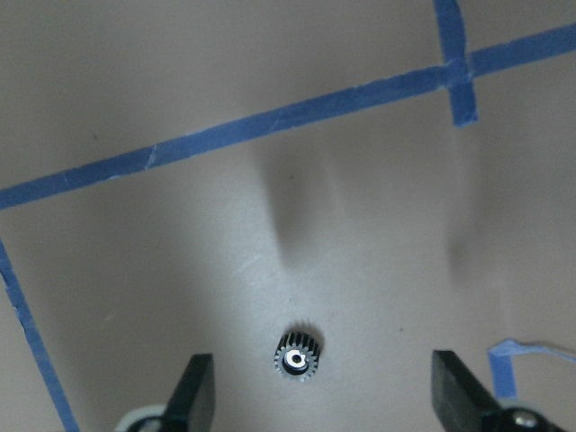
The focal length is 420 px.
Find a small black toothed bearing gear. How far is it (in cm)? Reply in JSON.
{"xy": [297, 355], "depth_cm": 20.6}
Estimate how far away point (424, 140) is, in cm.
17.8
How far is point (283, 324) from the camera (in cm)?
20.9
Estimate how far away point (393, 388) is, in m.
0.209
